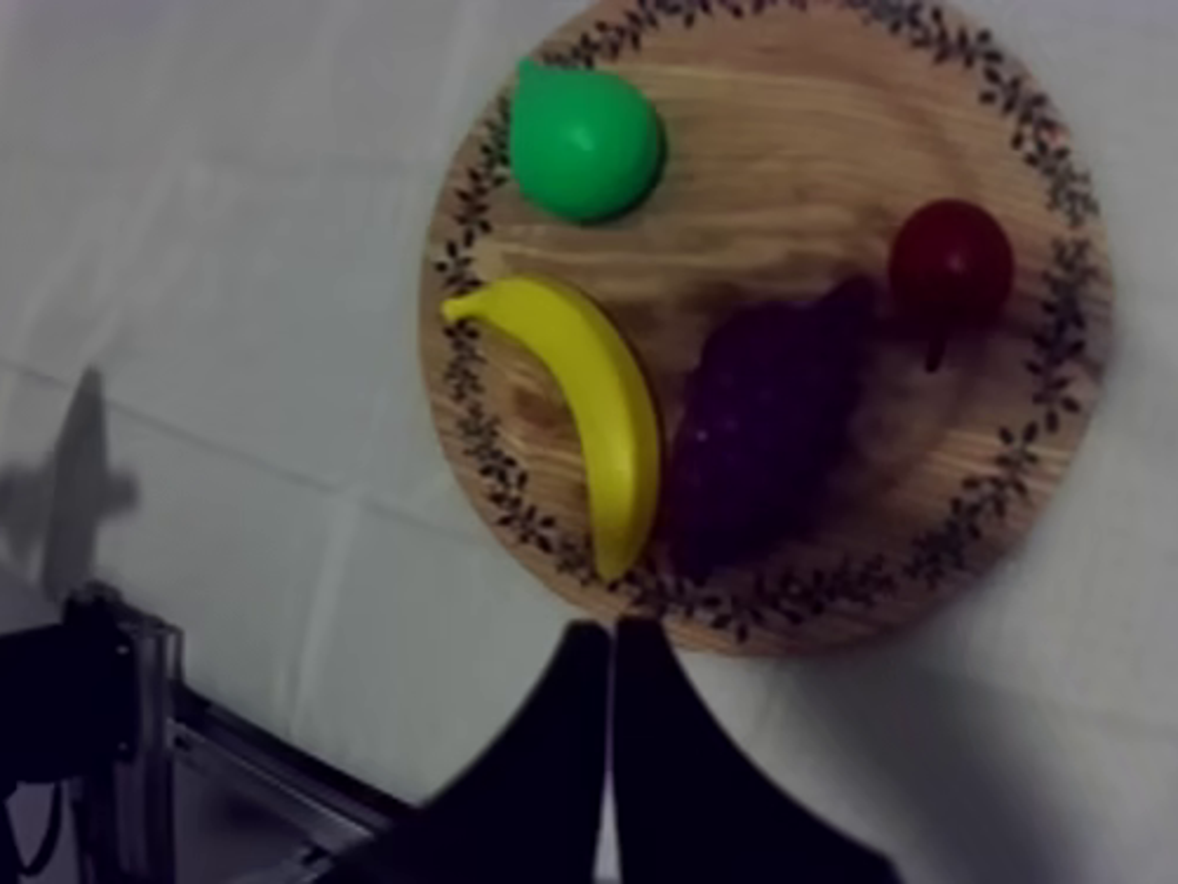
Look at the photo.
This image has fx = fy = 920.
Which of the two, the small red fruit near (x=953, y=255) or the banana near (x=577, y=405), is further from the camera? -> The banana
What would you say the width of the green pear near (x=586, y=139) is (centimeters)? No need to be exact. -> 7 cm
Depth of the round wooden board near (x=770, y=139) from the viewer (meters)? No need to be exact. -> 0.38 m
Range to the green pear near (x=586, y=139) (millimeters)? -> 351 mm
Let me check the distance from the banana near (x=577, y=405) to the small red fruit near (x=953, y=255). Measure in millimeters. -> 157 mm
